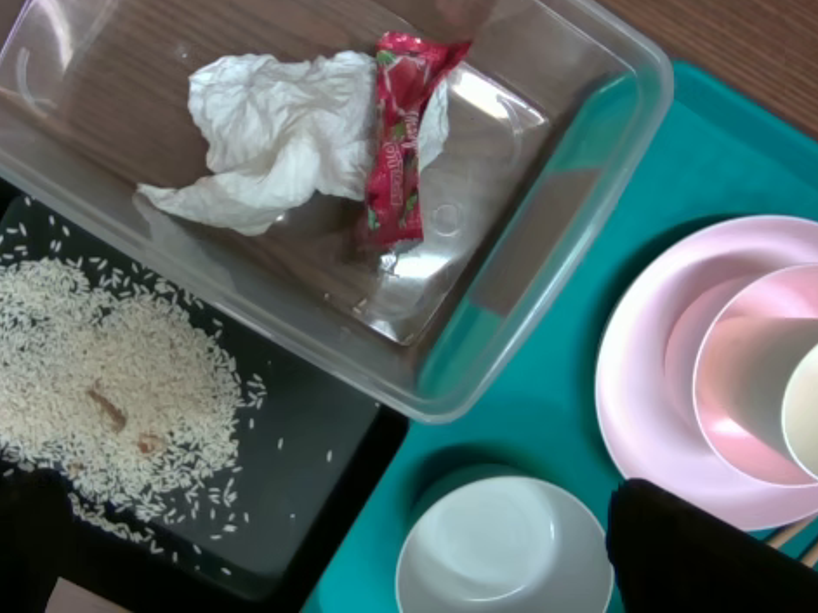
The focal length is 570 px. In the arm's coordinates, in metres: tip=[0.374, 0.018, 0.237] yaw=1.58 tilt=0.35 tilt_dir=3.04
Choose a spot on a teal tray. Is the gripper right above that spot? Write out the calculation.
Teal tray: pixel (732, 164)
Where the gripper would land: (326, 342)
Offset right in the image ~ 0.238 m
Offset up in the image ~ 0.094 m
Image right, in the arm's axes = (cos(yaw), sin(yaw)) = (cos(1.58), sin(1.58)) = (-0.009, 1.000)
Image up, in the arm's axes = (-sin(yaw), cos(yaw)) = (-1.000, -0.009)
Move = offset right * image right + offset up * image up = 0.238 * (-0.009, 1.000) + 0.094 * (-1.000, -0.009) = (-0.096, 0.237) m
Goal = tip + move = (0.374, 0.018) + (-0.096, 0.237) = (0.278, 0.255) m
Length of the move = sqrt((-0.096)**2 + 0.237**2) = 0.256 m
Lined up (within 0.02 m)? 0.256 >= 0.02, so no
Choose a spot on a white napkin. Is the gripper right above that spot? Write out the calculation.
White napkin: pixel (283, 115)
Where the gripper would land: (326, 342)
Offset right in the image ~ -0.022 m
Offset up in the image ~ 0.108 m
Image right, in the arm's axes = (cos(yaw), sin(yaw)) = (cos(1.58), sin(1.58)) = (-0.009, 1.000)
Image up, in the arm's axes = (-sin(yaw), cos(yaw)) = (-1.000, -0.009)
Move = offset right * image right + offset up * image up = -0.022 * (-0.009, 1.000) + 0.108 * (-1.000, -0.009) = (-0.108, -0.023) m
Goal = tip + move = (0.374, 0.018) + (-0.108, -0.023) = (0.266, -0.005) m
Length of the move = sqrt((-0.108)**2 + (-0.023)**2) = 0.110 m
Lined up (within 0.02 m)? 0.110 >= 0.02, so no
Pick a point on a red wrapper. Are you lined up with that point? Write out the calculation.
Red wrapper: pixel (415, 59)
Where the gripper would land: (326, 342)
Offset right in the image ~ 0.046 m
Offset up in the image ~ 0.141 m
Image right, in the arm's axes = (cos(yaw), sin(yaw)) = (cos(1.58), sin(1.58)) = (-0.009, 1.000)
Image up, in the arm's axes = (-sin(yaw), cos(yaw)) = (-1.000, -0.009)
Move = offset right * image right + offset up * image up = 0.046 * (-0.009, 1.000) + 0.141 * (-1.000, -0.009) = (-0.141, 0.045) m
Goal = tip + move = (0.374, 0.018) + (-0.141, 0.045) = (0.233, 0.063) m
Length of the move = sqrt((-0.141)**2 + 0.045**2) = 0.148 m
Lined up (within 0.02 m)? 0.148 >= 0.02, so no
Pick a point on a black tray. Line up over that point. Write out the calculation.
Black tray: pixel (318, 414)
Where the gripper would land: (326, 342)
Offset right in the image ~ -0.003 m
Offset up in the image ~ -0.059 m
Image right, in the arm's axes = (cos(yaw), sin(yaw)) = (cos(1.58), sin(1.58)) = (-0.009, 1.000)
Image up, in the arm's axes = (-sin(yaw), cos(yaw)) = (-1.000, -0.009)
Move = offset right * image right + offset up * image up = -0.003 * (-0.009, 1.000) + (-0.059) * (-1.000, -0.009) = (0.059, -0.002) m
Goal = tip + move = (0.374, 0.018) + (0.059, -0.002) = (0.433, 0.016) m
Length of the move = sqrt(0.059**2 + (-0.002)**2) = 0.059 m
Lined up to begin with (within 0.02 m)? 0.059 >= 0.02, so no
